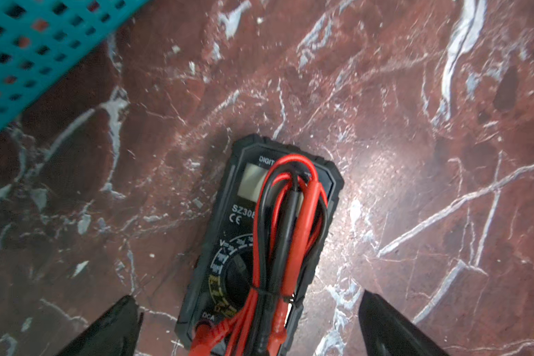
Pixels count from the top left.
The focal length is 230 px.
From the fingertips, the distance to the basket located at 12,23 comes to 5.6 in.
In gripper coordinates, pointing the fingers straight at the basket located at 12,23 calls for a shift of 3.7 in to the left and 3.8 in up.
